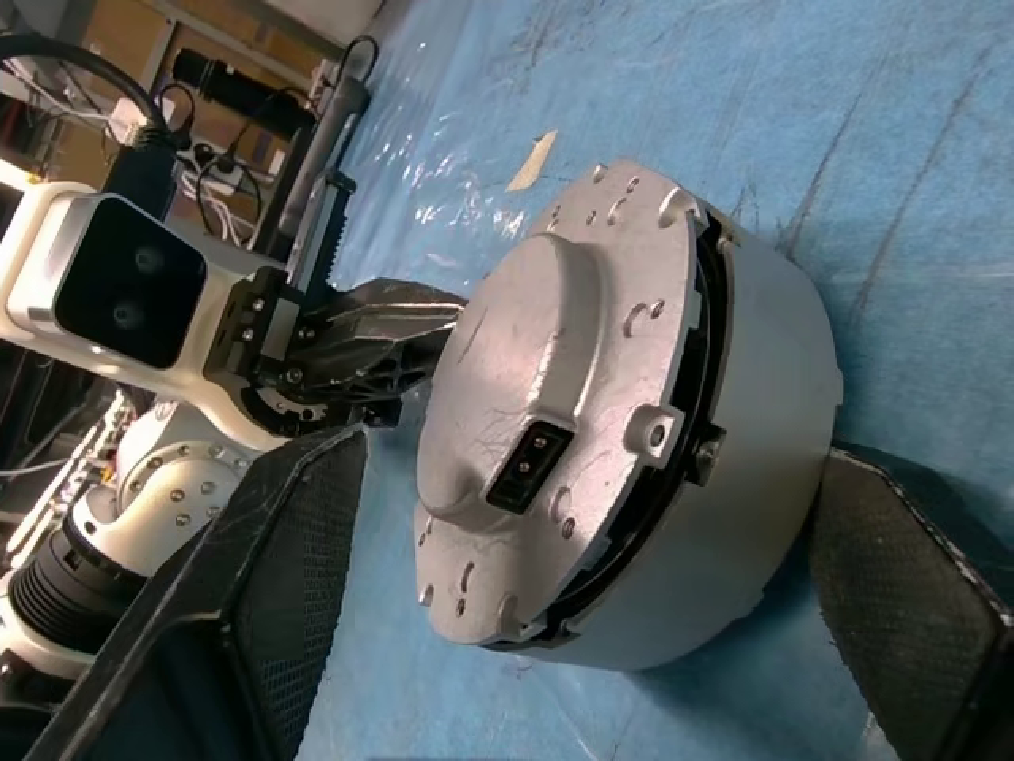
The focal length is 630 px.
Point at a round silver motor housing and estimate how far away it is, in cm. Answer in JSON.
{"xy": [625, 444], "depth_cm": 8.0}
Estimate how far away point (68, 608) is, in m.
0.253
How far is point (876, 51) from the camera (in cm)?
11.9
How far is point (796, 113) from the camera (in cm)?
13.4
